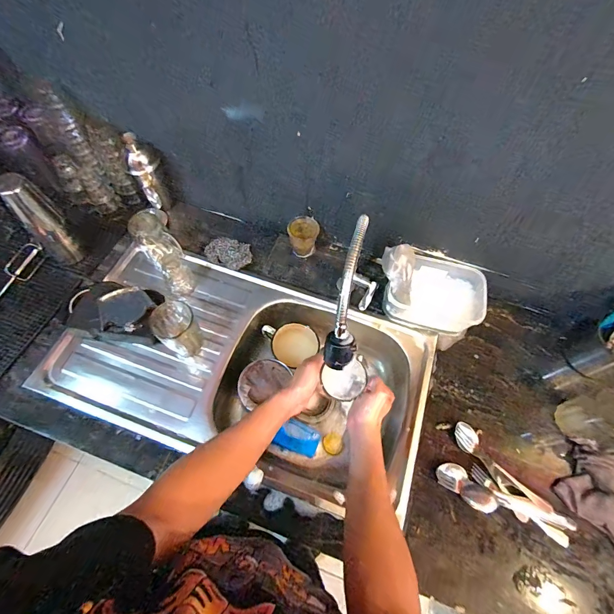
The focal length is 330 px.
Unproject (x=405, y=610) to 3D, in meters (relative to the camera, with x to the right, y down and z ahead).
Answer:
(0.105, 0.326, 0.357)

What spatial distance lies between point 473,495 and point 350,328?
465 millimetres

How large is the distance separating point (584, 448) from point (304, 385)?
1.838 feet

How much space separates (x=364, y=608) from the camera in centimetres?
36.3

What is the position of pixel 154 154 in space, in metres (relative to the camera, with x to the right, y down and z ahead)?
(-0.349, -0.348, 0.761)

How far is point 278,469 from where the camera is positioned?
69.8cm

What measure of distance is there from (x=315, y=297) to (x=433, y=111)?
1.404ft

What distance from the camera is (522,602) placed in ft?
1.743

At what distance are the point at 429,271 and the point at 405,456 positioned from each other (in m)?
0.391

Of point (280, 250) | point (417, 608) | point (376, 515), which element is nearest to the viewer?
point (417, 608)

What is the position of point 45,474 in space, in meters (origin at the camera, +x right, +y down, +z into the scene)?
(-1.013, 0.649, 1.290)

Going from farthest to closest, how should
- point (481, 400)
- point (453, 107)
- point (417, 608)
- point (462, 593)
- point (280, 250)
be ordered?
point (280, 250)
point (481, 400)
point (453, 107)
point (462, 593)
point (417, 608)

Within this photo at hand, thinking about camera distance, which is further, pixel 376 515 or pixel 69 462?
pixel 69 462

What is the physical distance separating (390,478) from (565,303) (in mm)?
521

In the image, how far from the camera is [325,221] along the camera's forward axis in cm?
77.7

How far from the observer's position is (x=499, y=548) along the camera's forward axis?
557 mm

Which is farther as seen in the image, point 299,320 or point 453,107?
point 299,320

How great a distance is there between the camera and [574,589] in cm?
53.6

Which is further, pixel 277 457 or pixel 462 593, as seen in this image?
pixel 277 457

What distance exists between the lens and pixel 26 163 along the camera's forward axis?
76.5cm

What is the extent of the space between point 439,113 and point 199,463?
693 mm

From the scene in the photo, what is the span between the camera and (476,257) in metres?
0.722

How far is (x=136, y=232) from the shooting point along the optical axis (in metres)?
0.709
